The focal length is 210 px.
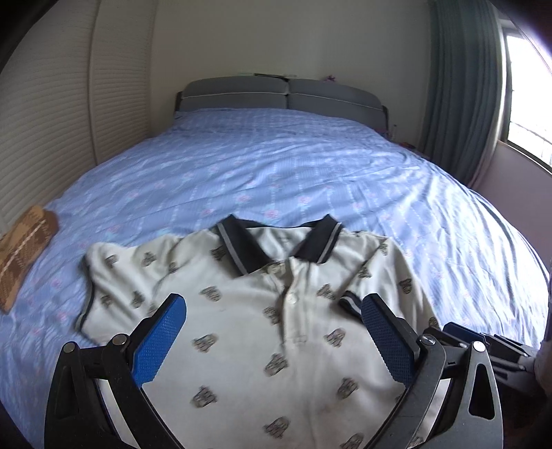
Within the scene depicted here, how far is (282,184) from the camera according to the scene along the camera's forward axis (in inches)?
16.32

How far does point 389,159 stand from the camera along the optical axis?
2.593 feet

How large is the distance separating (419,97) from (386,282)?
8.327 feet

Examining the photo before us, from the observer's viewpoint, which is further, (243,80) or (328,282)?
(243,80)

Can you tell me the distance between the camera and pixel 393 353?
7.0 cm

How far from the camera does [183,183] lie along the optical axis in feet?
1.361

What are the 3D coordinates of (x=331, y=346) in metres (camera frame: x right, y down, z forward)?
(0.056, 0.106, 0.176)

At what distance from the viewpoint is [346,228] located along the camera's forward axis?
0.283m

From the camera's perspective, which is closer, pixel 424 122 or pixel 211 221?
pixel 211 221

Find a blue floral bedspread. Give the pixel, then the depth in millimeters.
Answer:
(310, 165), 525 millimeters

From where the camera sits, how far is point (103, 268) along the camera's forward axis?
198mm

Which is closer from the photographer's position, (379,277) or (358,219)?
(379,277)

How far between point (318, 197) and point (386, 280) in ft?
0.651

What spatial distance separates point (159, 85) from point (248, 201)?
214.5cm

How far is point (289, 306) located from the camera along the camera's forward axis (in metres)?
0.207

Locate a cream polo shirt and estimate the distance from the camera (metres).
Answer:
(276,321), 0.198 metres

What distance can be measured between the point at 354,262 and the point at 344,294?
0.180 ft

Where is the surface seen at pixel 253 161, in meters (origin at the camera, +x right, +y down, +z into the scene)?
(-0.051, -0.189, 0.527)

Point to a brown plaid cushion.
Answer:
(24, 249)

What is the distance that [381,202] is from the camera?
15.43 inches
